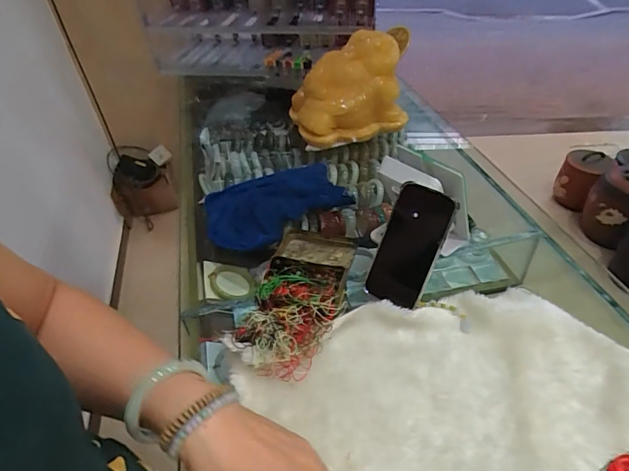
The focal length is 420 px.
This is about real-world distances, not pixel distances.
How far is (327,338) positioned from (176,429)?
0.763ft

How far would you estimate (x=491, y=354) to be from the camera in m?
0.479

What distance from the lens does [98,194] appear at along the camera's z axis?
68.63 inches

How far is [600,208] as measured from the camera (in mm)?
1707

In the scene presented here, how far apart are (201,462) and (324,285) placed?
295 millimetres

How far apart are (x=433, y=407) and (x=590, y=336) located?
21.4 centimetres

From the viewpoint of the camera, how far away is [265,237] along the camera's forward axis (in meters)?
0.640

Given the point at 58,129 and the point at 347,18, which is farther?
the point at 58,129

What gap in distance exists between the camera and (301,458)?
1.006ft

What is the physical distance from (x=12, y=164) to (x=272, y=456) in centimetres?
133.6

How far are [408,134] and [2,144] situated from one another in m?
1.116

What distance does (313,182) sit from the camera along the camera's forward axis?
729 millimetres

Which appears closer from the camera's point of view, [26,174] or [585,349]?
[585,349]

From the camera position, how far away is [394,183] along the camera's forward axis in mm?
562

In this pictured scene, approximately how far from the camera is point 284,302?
1.713 ft

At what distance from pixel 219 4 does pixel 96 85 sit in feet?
3.825

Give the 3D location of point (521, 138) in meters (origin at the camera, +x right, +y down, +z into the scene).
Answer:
(1.252, -0.590, 2.442)

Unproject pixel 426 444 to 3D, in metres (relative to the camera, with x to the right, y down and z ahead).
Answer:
(0.113, 0.209, 0.411)

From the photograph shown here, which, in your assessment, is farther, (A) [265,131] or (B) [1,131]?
(B) [1,131]

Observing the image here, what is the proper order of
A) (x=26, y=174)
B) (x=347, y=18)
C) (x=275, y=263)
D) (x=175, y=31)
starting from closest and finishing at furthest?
(x=275, y=263), (x=347, y=18), (x=175, y=31), (x=26, y=174)

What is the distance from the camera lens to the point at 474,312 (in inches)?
20.43

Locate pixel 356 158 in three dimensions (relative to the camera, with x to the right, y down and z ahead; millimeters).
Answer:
(96, -174, 947)

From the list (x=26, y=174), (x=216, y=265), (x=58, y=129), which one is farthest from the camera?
(x=58, y=129)
